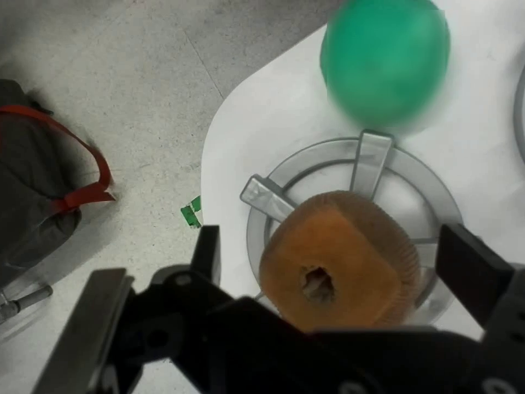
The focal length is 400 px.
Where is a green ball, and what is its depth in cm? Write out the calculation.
Position in the image: (385, 47)
Edge pixels: (320, 64), (447, 64)
Span in pixels = 447 - 320 = 127 px
Actual span ≈ 5.7 cm
Distance from the camera = focal length * actual span / span in pixels = 400 * 5.7 / 127 = 18.0 cm
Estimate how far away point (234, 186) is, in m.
0.274
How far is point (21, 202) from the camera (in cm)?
71.9
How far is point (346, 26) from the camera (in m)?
0.184
